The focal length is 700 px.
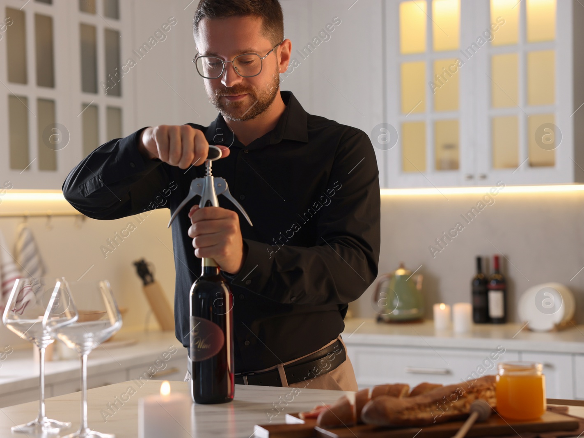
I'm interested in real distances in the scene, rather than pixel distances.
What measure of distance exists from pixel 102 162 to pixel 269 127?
0.42 metres

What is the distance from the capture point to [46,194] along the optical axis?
9.41 feet

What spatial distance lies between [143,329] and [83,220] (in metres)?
0.63

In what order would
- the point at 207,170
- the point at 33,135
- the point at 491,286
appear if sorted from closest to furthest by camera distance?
the point at 207,170 → the point at 33,135 → the point at 491,286

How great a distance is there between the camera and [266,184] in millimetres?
1544

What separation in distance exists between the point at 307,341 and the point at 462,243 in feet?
6.65

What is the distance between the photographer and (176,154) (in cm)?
113

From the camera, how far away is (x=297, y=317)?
142 cm

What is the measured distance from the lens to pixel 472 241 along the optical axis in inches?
128

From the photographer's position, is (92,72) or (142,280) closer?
(92,72)

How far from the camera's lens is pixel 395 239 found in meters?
3.43

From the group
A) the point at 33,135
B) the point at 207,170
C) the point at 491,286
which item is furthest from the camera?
the point at 491,286

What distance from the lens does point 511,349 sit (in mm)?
2681

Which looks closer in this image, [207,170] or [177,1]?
[207,170]

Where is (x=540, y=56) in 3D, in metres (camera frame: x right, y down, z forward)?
(1.03, -0.67, 2.85)

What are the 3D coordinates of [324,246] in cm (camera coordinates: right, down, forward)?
(6, 5, 130)

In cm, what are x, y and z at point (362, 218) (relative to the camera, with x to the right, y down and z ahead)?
(14, 0, 139)

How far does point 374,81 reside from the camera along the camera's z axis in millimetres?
3147

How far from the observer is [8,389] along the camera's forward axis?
86.3 inches

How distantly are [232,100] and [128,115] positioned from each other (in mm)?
1639

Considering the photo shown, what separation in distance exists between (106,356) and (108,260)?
31.3 inches

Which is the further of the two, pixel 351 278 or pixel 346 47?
pixel 346 47

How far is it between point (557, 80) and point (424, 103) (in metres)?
0.56
